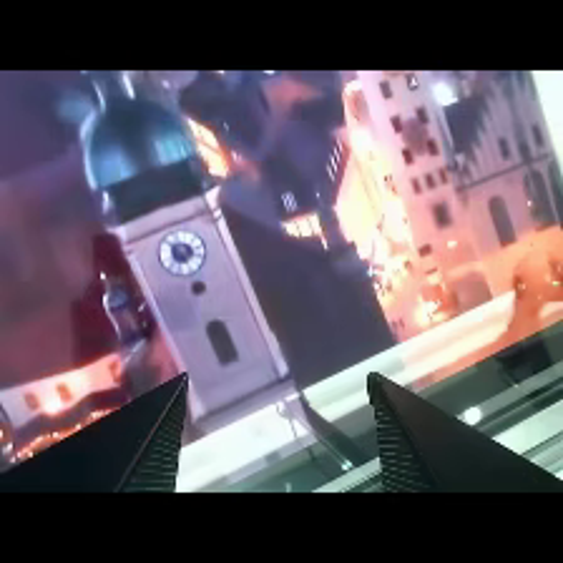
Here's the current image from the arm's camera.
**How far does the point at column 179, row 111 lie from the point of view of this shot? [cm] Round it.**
38 cm

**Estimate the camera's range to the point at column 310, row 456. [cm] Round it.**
43 cm

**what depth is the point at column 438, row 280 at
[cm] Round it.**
44 cm

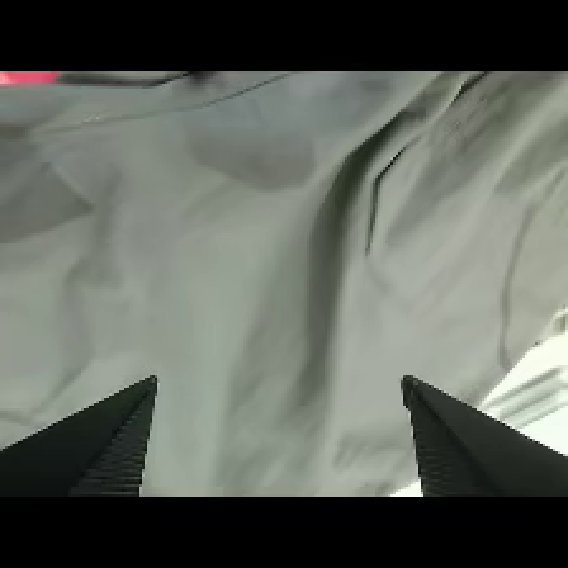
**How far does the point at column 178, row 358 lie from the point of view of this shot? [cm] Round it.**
27 cm

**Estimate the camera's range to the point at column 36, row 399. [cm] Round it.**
26 cm

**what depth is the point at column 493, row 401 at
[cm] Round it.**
36 cm

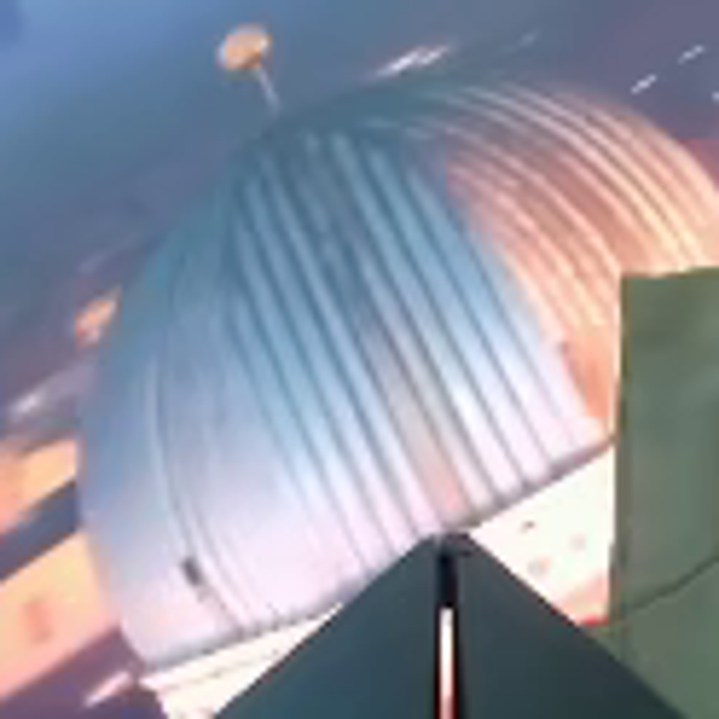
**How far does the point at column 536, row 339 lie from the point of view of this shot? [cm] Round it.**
53 cm

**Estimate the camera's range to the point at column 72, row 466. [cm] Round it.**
60 cm

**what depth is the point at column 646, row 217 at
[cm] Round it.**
53 cm

